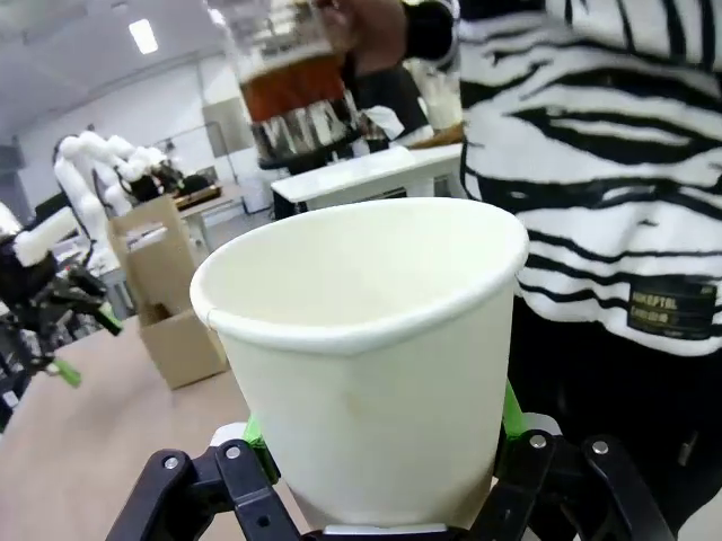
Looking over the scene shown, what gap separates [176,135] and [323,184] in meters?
5.14

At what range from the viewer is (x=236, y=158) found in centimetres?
600.0

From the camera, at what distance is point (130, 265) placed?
0.48 meters

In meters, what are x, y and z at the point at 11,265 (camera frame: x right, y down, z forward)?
(-0.369, -0.015, 0.319)

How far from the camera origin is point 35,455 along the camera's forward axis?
38.9 cm

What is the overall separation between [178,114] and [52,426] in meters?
6.18

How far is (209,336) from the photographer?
1.568 feet

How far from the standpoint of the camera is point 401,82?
109.43 inches

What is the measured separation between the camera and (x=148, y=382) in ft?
1.68

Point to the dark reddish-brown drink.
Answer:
[291, 82]

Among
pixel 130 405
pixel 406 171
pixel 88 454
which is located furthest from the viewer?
pixel 406 171

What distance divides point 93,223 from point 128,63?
14.035 feet

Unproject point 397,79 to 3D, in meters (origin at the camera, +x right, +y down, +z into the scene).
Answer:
(0.263, -1.463, 2.758)

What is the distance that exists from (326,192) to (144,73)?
5.58 meters

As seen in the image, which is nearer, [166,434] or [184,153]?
[166,434]

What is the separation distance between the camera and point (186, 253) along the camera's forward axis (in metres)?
0.52

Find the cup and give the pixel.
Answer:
(372,361)

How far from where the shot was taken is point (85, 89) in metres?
4.60

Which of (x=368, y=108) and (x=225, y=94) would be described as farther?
(x=225, y=94)
